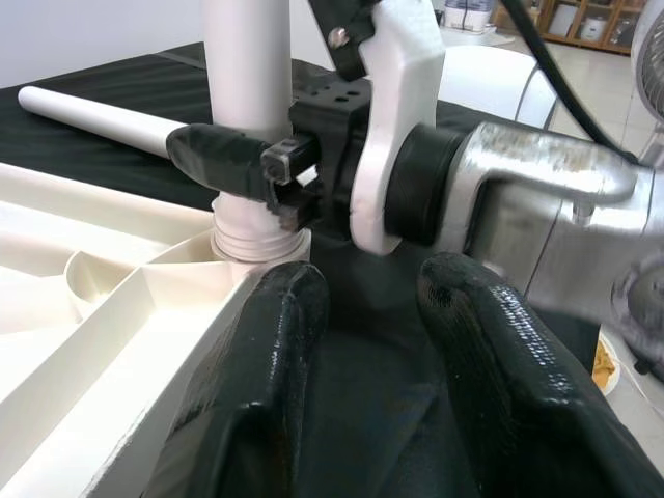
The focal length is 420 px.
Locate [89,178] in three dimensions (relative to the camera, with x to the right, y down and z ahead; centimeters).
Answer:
(-17.8, -5.3, 30.2)

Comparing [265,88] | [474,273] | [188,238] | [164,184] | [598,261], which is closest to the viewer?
[474,273]

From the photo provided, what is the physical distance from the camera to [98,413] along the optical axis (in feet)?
0.52

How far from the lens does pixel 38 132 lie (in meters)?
0.35

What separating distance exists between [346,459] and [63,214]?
0.23 meters

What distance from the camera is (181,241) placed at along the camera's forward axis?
0.795ft

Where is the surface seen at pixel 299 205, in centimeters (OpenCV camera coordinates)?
(-1.5, -1.8, 16.7)

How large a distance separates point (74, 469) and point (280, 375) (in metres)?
0.13

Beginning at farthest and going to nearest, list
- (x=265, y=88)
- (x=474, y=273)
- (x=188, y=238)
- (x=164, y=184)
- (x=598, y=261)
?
(x=164, y=184)
(x=188, y=238)
(x=265, y=88)
(x=598, y=261)
(x=474, y=273)

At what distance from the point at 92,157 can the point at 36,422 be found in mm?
240

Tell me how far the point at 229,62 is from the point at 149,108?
0.863ft

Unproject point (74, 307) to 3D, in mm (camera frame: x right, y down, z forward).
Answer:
(-125, 26, 200)

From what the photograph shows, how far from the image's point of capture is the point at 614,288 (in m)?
0.14

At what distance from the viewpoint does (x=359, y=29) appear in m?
0.14

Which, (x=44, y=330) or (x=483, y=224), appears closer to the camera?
(x=483, y=224)

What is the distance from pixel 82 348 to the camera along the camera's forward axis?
0.17 m

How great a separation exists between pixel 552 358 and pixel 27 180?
325 mm

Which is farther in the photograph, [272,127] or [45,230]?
[45,230]

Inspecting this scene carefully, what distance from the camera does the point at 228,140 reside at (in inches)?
6.91

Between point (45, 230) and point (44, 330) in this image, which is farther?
point (45, 230)

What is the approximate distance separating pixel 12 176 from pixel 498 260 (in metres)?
0.31

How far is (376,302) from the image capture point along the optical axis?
0.24 meters

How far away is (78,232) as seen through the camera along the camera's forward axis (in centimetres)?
24.9
